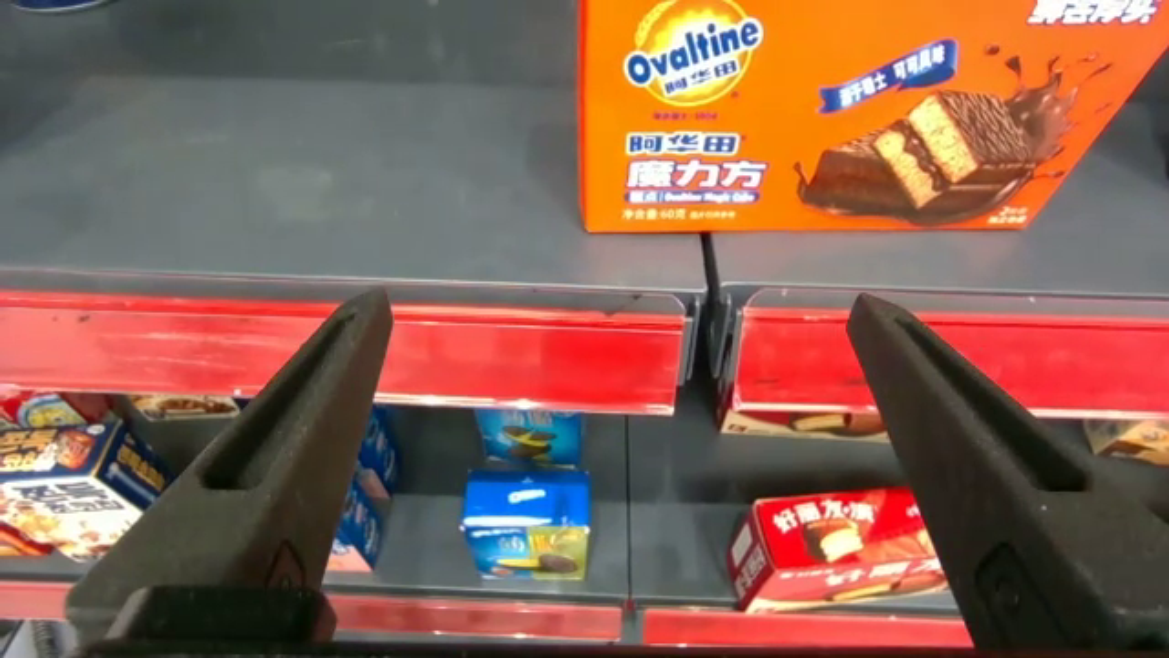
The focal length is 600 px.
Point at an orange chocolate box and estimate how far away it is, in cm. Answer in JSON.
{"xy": [861, 110], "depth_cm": 19.0}
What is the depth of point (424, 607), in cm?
54.1
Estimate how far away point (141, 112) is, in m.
0.281
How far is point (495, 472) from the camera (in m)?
0.477
